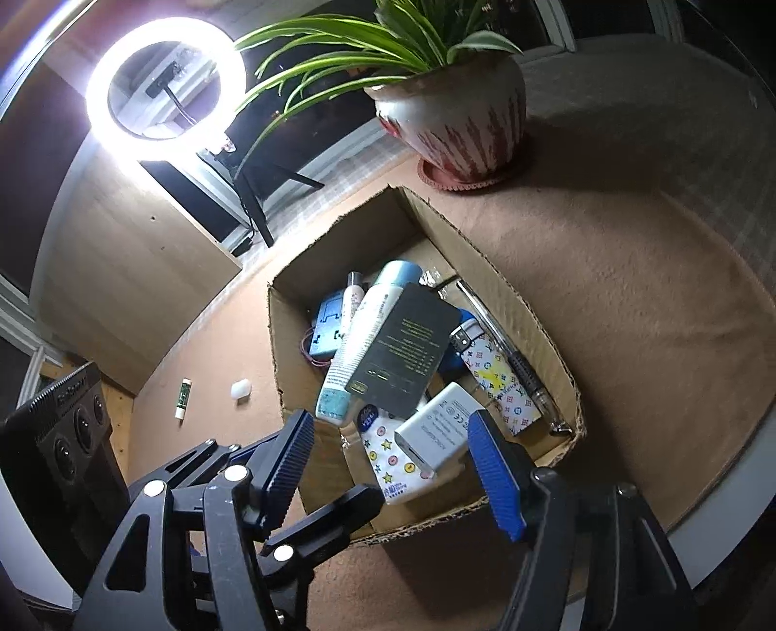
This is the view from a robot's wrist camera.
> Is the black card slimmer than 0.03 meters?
no
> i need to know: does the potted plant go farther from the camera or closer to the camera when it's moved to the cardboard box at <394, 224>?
farther
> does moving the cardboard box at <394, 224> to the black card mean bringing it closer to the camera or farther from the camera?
closer
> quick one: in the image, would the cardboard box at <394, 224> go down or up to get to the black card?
down
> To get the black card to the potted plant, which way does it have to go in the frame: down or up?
up
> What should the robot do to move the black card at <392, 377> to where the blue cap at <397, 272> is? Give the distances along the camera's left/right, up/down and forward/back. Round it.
right: 0.00 meters, up: 0.08 meters, forward: 0.04 meters
